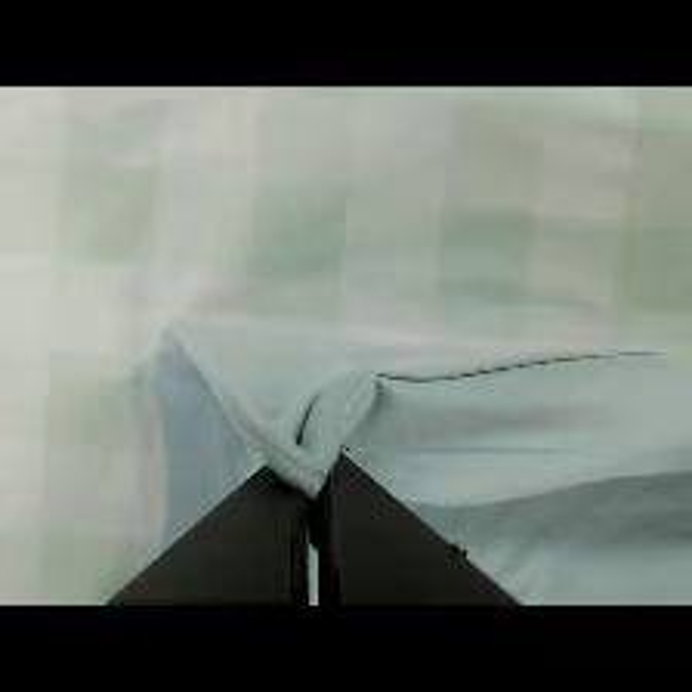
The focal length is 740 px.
For the log: distance between the surface at [91, 356] and the surface at [288, 239]?
A) 0.030 m
B) 0.053 m
C) 0.094 m
Answer: C)
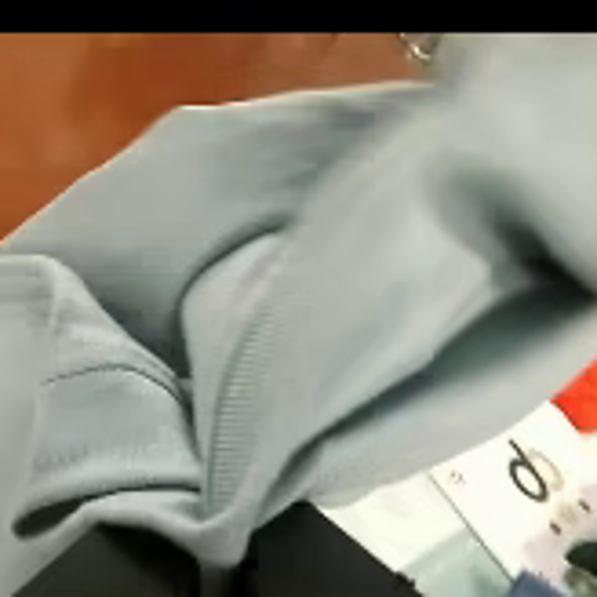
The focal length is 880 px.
For the log: distance between the surface at [467, 529] and the surface at [515, 540]?
A) 0.013 m
B) 0.040 m
C) 0.070 m
D) 0.023 m
Answer: C)
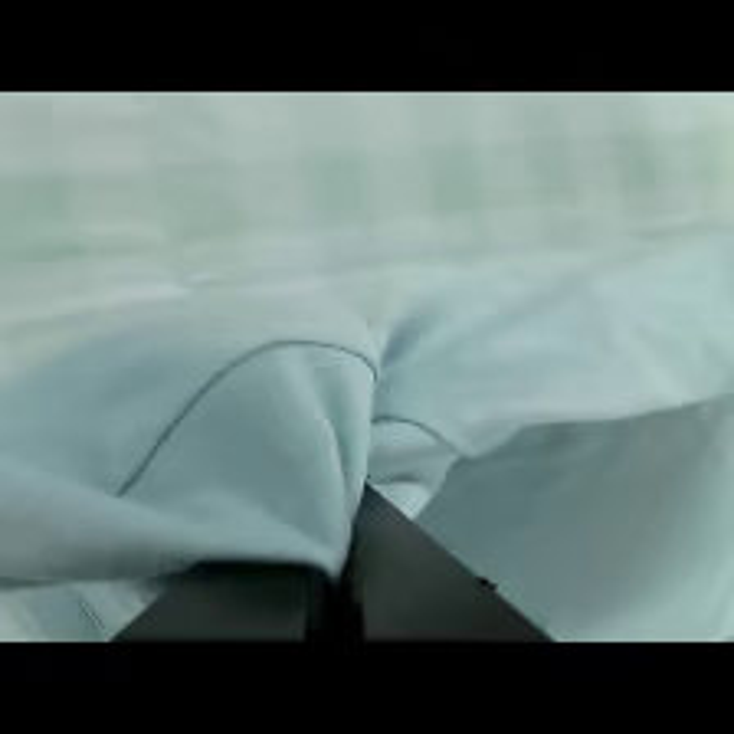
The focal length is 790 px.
For the log: distance between the surface at [276, 113] and the surface at [231, 221]?
A) 0.067 m
B) 0.097 m
C) 0.141 m
Answer: A)
